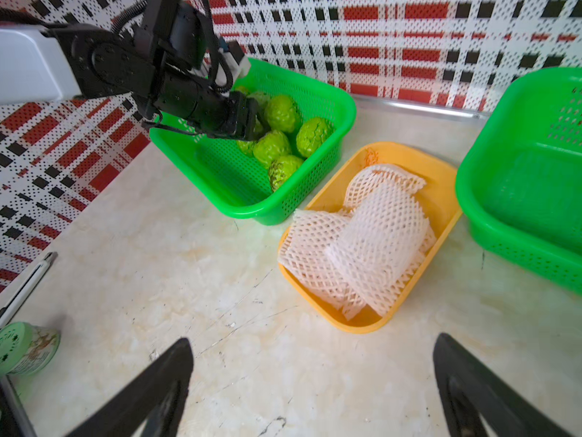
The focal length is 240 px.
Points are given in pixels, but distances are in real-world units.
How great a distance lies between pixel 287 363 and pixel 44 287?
0.52 metres

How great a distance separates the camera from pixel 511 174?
33.6cm

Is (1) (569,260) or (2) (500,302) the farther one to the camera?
(2) (500,302)

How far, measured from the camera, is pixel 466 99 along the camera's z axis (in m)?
0.45

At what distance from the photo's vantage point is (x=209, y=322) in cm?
37.4

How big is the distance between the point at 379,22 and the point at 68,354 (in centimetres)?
74.5

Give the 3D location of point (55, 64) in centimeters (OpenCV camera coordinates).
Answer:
(-22.5, -13.8, 25.0)

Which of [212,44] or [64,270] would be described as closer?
[212,44]

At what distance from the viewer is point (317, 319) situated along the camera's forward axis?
330 millimetres

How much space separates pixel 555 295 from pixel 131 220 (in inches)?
27.44

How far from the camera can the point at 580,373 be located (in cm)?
22.7

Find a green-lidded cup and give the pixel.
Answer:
[13, 348]

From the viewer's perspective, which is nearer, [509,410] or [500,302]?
[509,410]

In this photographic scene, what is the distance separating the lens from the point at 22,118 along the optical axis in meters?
0.54

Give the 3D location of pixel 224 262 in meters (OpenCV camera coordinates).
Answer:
(-0.108, 0.068, 0.418)

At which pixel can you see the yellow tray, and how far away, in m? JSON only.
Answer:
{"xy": [444, 177], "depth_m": 0.311}

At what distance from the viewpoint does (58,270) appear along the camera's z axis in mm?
524

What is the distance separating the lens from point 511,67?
14.77 inches

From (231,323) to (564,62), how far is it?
61.3 centimetres
